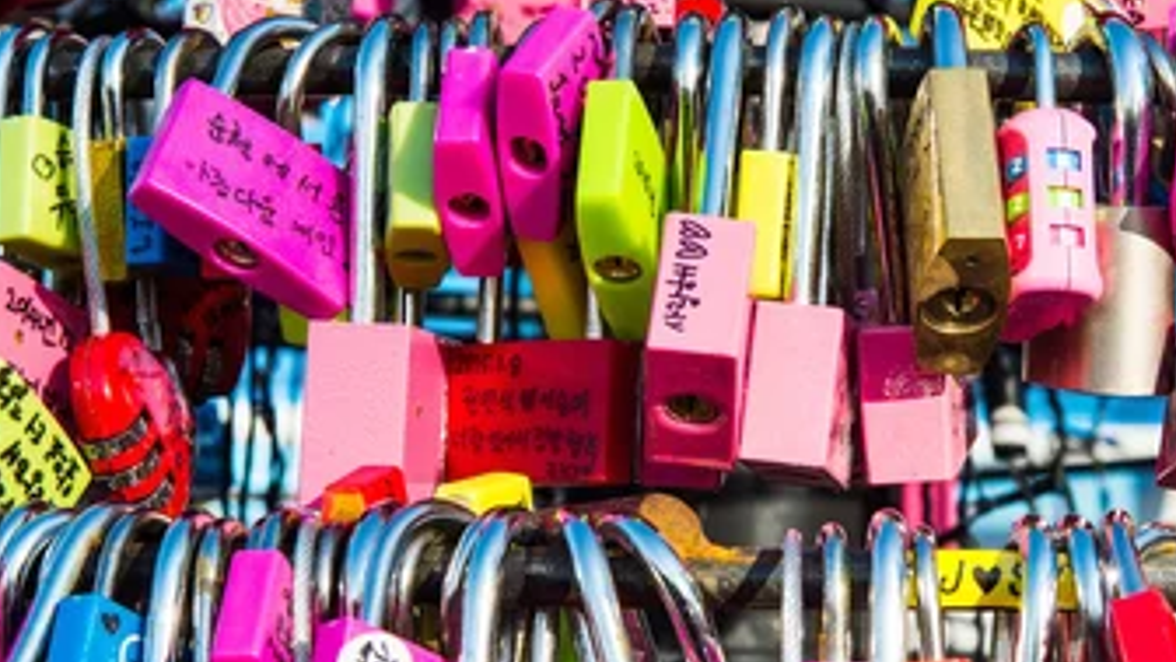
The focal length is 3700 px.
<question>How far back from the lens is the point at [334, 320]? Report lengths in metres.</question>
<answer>Estimated at 0.663 metres.</answer>
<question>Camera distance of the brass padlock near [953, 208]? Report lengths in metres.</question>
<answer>Around 0.608 metres.</answer>
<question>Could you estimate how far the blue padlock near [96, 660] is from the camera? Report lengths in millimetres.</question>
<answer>Depth: 604 millimetres.</answer>
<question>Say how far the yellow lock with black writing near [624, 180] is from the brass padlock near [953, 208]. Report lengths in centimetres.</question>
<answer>It's about 6.1 centimetres.</answer>
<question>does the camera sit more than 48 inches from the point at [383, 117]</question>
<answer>no</answer>
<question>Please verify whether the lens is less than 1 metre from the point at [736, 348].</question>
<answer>yes</answer>
